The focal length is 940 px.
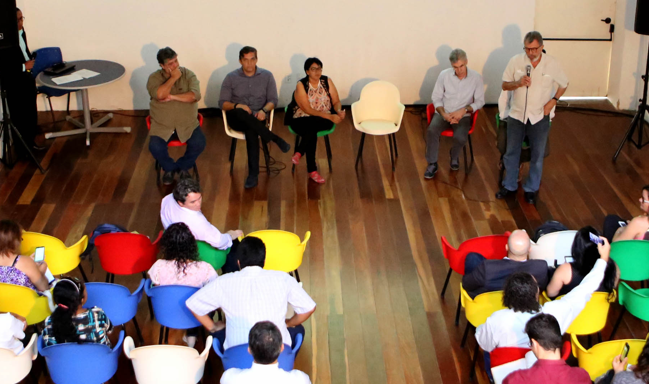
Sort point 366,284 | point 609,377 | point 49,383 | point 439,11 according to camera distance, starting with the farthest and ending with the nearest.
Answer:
point 439,11
point 366,284
point 49,383
point 609,377

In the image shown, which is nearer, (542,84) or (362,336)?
(362,336)

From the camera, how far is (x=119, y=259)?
6439 millimetres

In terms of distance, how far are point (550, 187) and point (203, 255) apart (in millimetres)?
3821

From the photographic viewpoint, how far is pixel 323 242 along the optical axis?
778cm

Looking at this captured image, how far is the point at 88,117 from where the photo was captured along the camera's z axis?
31.8ft

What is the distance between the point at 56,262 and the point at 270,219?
2.29m

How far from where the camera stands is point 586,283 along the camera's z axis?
223 inches

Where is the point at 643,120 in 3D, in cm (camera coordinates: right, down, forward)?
(342, -77, 998)

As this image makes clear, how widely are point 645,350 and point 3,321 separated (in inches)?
133

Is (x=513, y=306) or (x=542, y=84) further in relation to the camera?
(x=542, y=84)

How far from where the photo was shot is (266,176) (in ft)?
29.7

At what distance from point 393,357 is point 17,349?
7.77ft

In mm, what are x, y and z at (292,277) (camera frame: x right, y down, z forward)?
(-196, 523, 5835)

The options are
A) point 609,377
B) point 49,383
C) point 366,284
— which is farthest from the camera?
point 366,284

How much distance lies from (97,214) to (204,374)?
2.66 m

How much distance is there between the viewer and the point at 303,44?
10.4 meters

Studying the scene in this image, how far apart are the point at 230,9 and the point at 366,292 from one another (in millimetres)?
4431

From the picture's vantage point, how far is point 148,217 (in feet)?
26.8

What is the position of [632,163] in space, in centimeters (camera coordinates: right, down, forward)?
(302, -28, 915)

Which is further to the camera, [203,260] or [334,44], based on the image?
[334,44]

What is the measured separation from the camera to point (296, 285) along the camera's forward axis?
5589 millimetres

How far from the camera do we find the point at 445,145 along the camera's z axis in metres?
9.64
